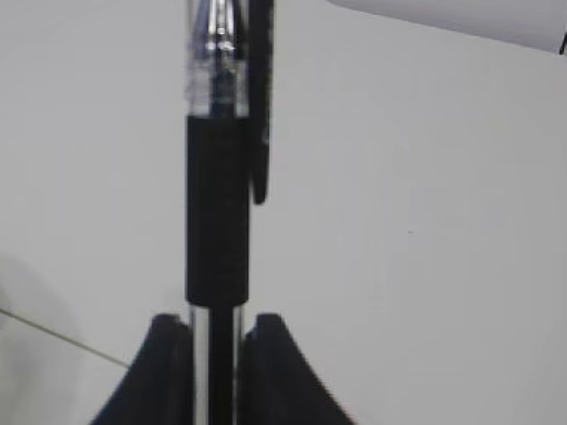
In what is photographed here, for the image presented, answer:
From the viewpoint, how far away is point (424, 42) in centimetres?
78.8

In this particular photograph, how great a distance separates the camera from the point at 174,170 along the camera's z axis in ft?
1.805

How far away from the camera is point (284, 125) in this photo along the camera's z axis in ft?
2.035

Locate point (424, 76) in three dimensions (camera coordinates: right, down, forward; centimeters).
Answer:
(13.6, -13.2, 71.7)

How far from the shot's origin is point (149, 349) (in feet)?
0.334

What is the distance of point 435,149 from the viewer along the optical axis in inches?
23.95

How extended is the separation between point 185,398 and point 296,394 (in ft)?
0.045

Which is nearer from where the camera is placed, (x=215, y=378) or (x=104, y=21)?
(x=215, y=378)

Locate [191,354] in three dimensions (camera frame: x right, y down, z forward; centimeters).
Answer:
(-1.3, 2.0, 10.2)

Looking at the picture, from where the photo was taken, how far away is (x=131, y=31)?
0.752 meters

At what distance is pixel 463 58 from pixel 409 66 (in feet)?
0.205

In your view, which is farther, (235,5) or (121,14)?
(121,14)

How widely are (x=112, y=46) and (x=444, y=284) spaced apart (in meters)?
0.423

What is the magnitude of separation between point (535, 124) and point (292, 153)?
22.3cm

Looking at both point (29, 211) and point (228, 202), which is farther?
point (29, 211)

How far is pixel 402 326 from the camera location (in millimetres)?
439

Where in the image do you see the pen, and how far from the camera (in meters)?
(220, 122), 0.107 meters

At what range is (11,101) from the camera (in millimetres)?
614
